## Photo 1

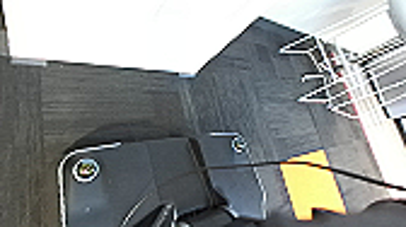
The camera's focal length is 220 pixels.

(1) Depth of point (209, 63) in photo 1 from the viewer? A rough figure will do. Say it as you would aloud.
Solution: one hundred thirty-two centimetres
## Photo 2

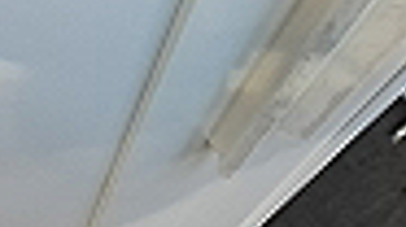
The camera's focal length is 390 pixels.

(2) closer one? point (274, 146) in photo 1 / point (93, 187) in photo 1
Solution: point (93, 187) in photo 1
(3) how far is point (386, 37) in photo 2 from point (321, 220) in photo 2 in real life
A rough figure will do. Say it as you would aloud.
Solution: one hundred twenty-seven centimetres
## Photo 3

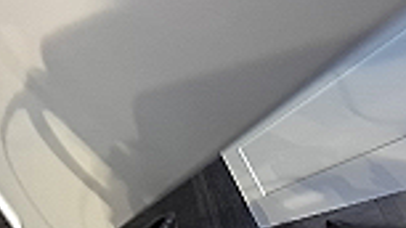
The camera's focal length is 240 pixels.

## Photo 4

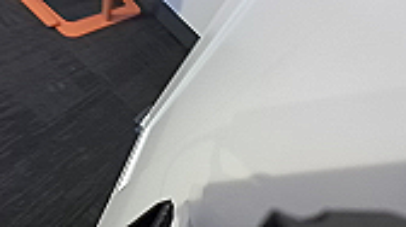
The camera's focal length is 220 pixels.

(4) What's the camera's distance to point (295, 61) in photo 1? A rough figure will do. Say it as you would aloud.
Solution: one hundred ninety-eight centimetres
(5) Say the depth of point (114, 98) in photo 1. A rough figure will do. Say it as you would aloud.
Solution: ninety-three centimetres
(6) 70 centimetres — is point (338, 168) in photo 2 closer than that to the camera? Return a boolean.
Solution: false
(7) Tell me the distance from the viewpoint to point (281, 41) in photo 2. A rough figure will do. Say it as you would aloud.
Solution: twenty centimetres
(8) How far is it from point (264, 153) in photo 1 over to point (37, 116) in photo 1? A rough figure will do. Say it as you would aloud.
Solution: one hundred fourteen centimetres
